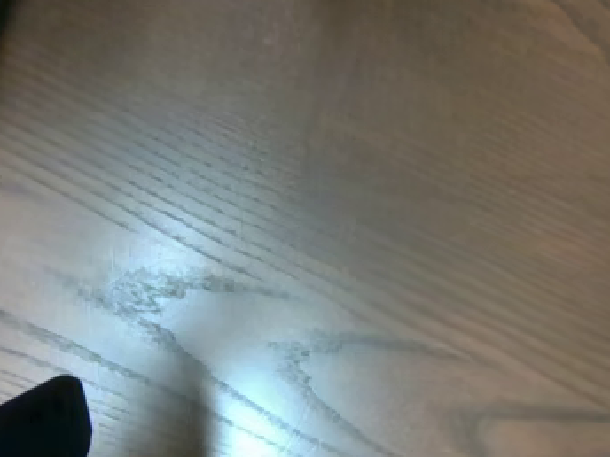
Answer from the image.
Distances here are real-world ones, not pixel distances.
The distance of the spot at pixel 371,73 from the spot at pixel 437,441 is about 22 cm.
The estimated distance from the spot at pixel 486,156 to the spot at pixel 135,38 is 19 cm.
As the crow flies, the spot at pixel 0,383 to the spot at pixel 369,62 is 27 cm.
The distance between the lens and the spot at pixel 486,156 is 30 cm.
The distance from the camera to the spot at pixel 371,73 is 29 cm.
